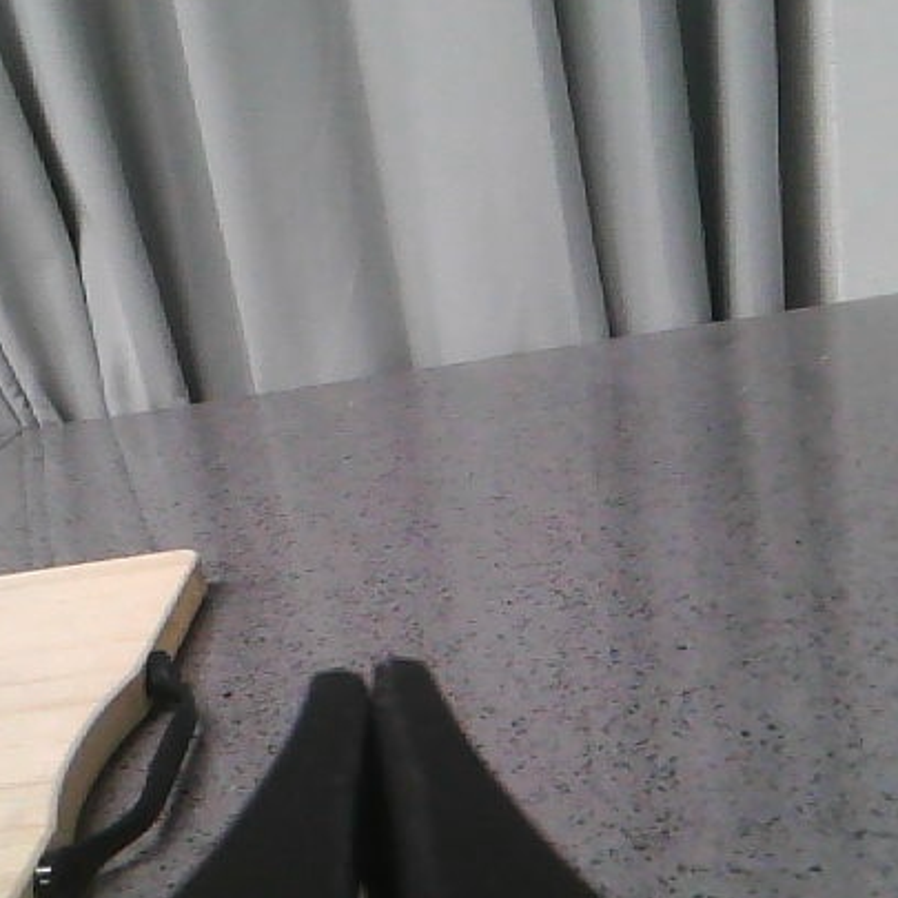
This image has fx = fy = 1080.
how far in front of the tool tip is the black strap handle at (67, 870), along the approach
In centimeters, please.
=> 12 centimeters
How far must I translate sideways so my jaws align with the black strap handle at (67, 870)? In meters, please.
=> 0.08 meters to the left
